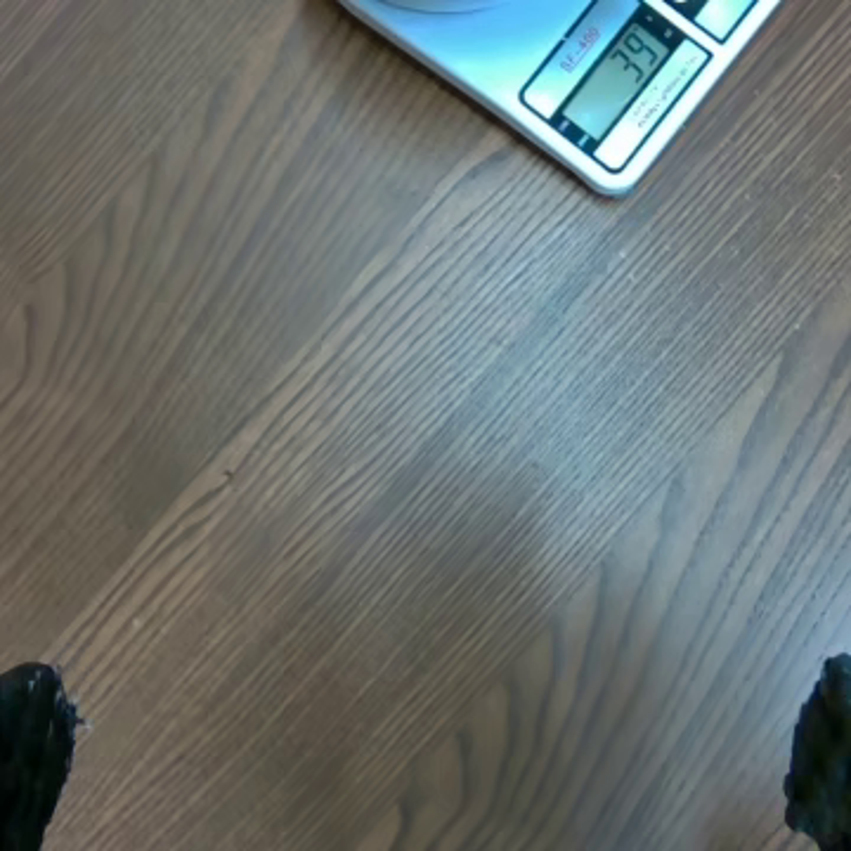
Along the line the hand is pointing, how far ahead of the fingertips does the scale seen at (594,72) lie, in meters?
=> 0.292 m
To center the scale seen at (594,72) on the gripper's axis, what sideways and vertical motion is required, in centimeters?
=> Right 6.6 cm, up 6.5 cm
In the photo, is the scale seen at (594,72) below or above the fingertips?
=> Above
